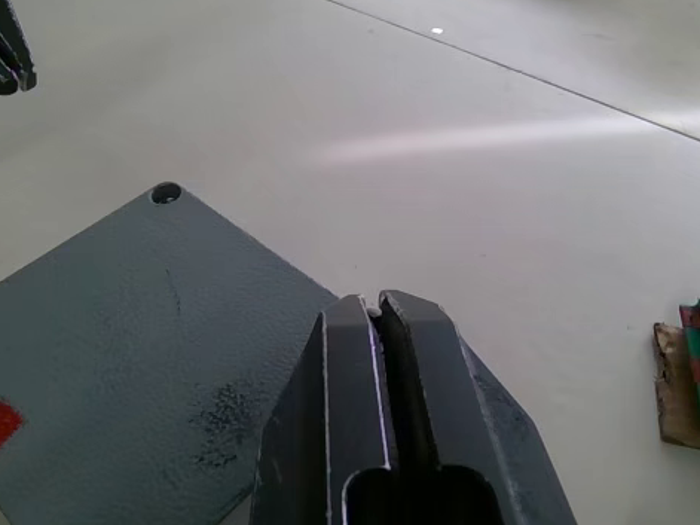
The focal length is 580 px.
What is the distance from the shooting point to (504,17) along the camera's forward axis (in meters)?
0.320

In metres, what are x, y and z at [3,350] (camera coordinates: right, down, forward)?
(-0.068, 0.017, 0.111)

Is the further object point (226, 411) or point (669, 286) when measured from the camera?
point (669, 286)

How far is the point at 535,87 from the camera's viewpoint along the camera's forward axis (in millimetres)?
274

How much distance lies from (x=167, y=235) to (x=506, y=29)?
0.247 meters

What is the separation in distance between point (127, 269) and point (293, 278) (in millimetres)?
36

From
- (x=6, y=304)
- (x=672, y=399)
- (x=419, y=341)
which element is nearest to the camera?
(x=419, y=341)

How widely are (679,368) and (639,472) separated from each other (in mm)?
37

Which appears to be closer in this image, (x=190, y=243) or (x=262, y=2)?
(x=190, y=243)

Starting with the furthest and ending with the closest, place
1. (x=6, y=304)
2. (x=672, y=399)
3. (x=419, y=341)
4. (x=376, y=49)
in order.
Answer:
(x=376, y=49), (x=672, y=399), (x=6, y=304), (x=419, y=341)

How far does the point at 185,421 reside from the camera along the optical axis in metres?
0.101

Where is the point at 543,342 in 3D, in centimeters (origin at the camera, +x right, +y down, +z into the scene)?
(5.9, 2.5, 17.9)

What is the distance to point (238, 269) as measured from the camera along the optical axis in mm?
125

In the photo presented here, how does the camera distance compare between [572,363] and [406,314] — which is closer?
[406,314]

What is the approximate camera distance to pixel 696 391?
0.166 meters

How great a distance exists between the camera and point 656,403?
0.166 metres

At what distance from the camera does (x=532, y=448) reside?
0.066 metres

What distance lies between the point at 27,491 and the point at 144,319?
3.7cm

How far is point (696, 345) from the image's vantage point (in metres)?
0.167

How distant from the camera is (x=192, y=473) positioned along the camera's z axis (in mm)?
96

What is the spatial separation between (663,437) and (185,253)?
0.135m

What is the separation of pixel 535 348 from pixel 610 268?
0.045 m

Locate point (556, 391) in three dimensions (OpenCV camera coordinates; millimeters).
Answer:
(59, 37, 168)
